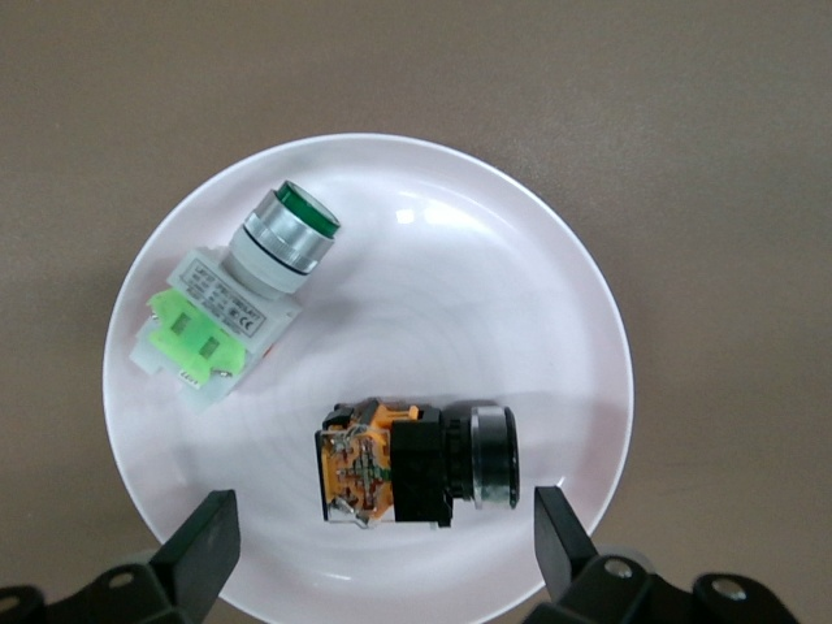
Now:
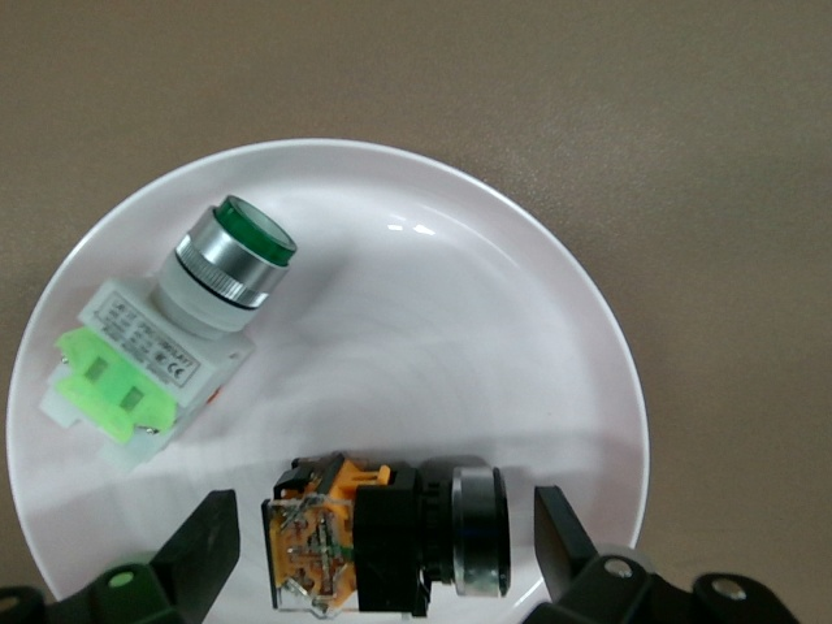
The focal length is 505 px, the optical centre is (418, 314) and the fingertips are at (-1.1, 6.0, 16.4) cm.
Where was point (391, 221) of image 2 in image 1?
[419, 203]
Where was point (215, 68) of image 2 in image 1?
[268, 74]
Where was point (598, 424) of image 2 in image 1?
[591, 374]
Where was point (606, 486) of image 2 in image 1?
[596, 428]
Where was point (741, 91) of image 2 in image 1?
[711, 89]
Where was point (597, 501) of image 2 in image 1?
[589, 438]
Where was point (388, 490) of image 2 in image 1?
[418, 423]
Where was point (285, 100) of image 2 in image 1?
[328, 101]
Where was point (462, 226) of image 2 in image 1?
[479, 206]
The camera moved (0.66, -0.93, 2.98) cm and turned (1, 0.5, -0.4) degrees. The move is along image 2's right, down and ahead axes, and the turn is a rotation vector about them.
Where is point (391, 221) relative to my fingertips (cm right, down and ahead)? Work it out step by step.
Match in image 1: (419, 203)
Lens distortion: small
Corrected for the turn = (419, 203) rotated by (-1, -0.5, 0.4) degrees = (415, 212)
Parallax in x = 415 − 391 = 24 px
Pixels from centre = 415 − 418 = -3 px
Depth = (focal length × move right − pixels from centre × move ahead) / parallax = (505 × 0.66 − (-3) × 2.98) / 24 = (333.3 − (-8.94)) / 24 = 342.24 / 24 = 14.3 cm
Right of the camera = (x − centre x) × depth / focal length = (391 − 418) × 14.3 / 505 = -0.8 cm
Down from the camera = (y − centre y) × depth / focal length = (221 − 314) × 14.3 / 505 = -2.6 cm
Offset = (right, down, depth) − fingertips = (-0.8, -2.6, 14.3) − (-1.1, 6.0, 16.4) = (0.3, -8.6, -2.1) cm
Between the fingers? no
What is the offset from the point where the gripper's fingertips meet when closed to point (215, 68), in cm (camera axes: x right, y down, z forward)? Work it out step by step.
Match in image 1: (268, 74)
Lens distortion: small
Corrected for the turn = (268, 74) rotated by (-1, -0.5, 0.4) degrees = (266, 83)
Parallax in x = 266 − 215 = 51 px
Pixels from centre = 266 − 418 = -152 px
Depth = (focal length × move right − pixels from centre × move ahead) / parallax = (505 × 0.66 − (-152) × 2.98) / 51 = (333.3 − (-452.96)) / 51 = 786.26 / 51 = 15.4 cm
Right of the camera = (x − centre x) × depth / focal length = (215 − 418) × 15.4 / 505 = -6.2 cm
Down from the camera = (y − centre y) × depth / focal length = (68 − 314) × 15.4 / 505 = -7.5 cm
Offset = (right, down, depth) − fingertips = (-6.2, -7.5, 15.4) − (-1.1, 6.0, 16.4) = (-5.1, -13.5, -1.0) cm
Between the fingers? no
